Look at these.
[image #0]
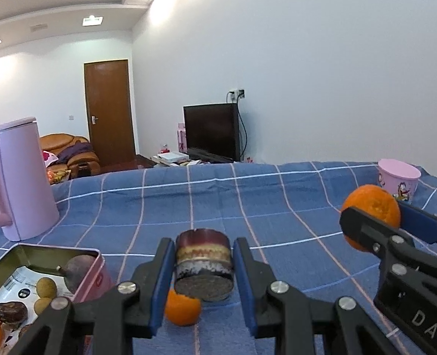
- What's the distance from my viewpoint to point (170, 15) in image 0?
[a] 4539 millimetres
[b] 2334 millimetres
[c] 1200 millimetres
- [b] 2334 millimetres
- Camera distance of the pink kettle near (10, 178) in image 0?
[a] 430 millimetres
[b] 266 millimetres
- [b] 266 millimetres
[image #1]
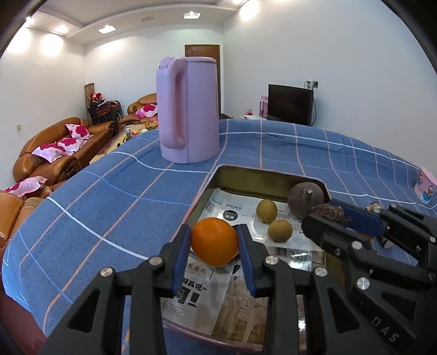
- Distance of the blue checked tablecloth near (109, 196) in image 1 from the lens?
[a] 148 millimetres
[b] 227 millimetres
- [b] 227 millimetres
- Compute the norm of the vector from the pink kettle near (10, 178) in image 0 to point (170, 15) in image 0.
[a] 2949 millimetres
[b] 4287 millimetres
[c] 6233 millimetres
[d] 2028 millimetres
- [a] 2949 millimetres
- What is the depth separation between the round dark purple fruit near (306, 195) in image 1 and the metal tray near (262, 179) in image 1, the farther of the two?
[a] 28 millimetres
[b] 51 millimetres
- [b] 51 millimetres
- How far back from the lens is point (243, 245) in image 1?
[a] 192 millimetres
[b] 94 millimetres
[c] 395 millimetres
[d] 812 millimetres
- [b] 94 millimetres
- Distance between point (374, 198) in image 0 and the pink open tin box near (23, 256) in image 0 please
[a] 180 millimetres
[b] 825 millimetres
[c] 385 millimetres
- [c] 385 millimetres
